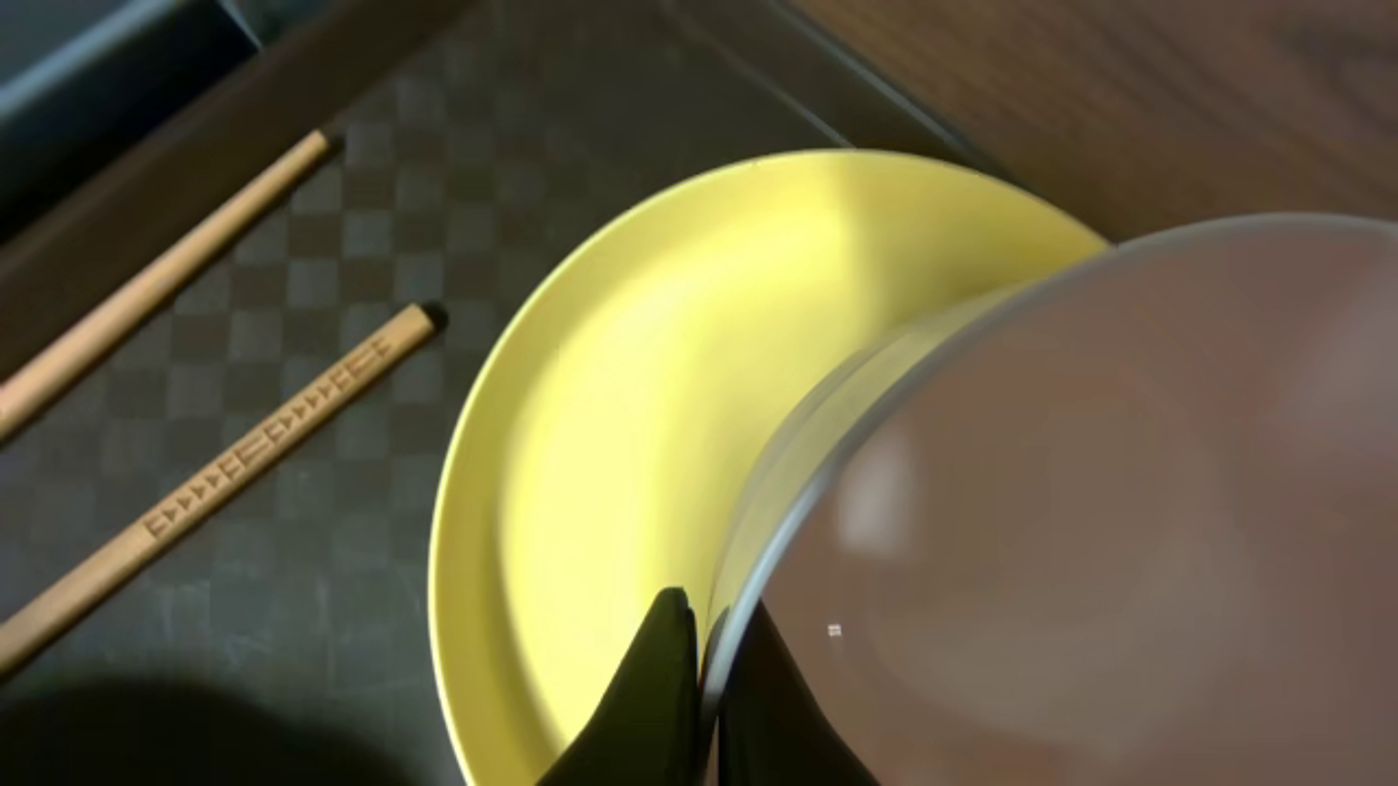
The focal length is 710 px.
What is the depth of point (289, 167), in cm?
17.5
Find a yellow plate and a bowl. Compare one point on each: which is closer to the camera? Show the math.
Yellow plate: pixel (623, 415), depth ≈ 16.3 cm
Bowl: pixel (1093, 503), depth ≈ 12.5 cm
Compare the depths: 12.5 < 16.3
Answer: bowl
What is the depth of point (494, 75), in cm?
19.0
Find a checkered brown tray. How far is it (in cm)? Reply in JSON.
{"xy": [472, 132], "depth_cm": 18.6}
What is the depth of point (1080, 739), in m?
0.129
